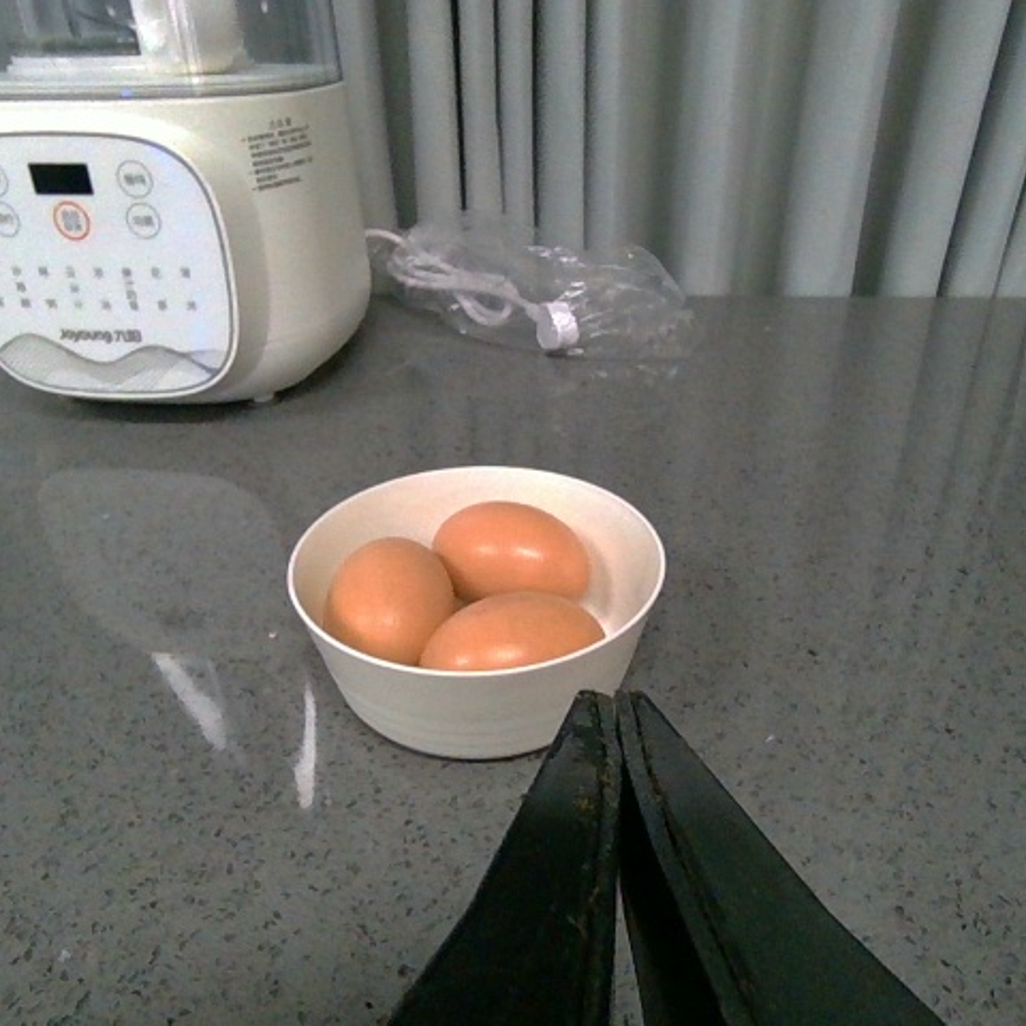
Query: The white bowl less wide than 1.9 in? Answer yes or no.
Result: No.
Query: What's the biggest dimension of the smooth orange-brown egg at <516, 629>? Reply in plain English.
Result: Around 1.9 in long.
